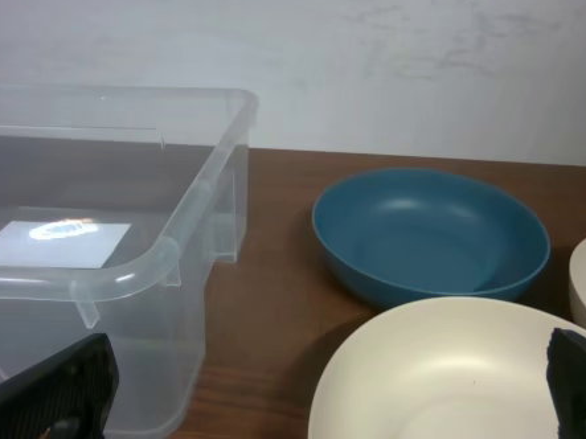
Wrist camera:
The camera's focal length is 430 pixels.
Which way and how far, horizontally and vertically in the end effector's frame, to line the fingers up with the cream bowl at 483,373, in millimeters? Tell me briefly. The gripper should go 105 mm right and 148 mm down.
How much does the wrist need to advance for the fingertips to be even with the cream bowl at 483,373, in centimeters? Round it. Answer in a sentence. Ignoring sideways offset, the cream bowl at 483,373 is ahead of the fingertips along the approach axis by 14 cm.
